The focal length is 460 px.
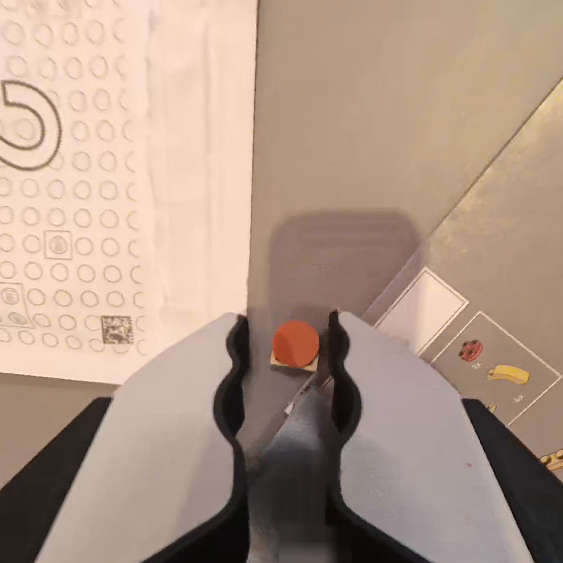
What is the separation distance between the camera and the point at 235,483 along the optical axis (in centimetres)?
7.0

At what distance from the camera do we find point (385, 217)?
0.142 m

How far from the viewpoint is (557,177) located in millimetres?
129

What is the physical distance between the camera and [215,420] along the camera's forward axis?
0.275ft

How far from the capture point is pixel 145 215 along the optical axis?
0.156m

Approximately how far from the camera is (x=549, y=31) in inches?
5.00

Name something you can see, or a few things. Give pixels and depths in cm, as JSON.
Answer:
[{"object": "grey counter", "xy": [425, 47], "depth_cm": 13.5}]

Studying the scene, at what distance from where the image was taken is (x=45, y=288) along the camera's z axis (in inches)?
6.33

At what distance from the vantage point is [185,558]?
0.060 m

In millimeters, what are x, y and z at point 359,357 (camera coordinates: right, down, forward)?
(18, 19, 103)
